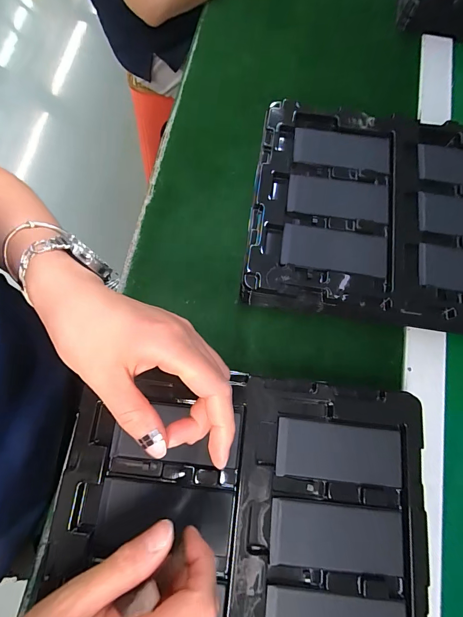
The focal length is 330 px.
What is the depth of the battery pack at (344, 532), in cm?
24.5
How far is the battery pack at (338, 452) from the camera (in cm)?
26.1
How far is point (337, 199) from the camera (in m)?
0.323
